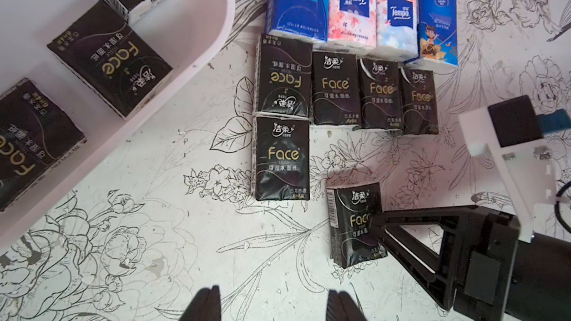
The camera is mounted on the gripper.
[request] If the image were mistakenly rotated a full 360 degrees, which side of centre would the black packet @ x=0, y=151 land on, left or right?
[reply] left
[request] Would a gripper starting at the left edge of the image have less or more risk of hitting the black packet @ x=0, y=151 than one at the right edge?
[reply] more
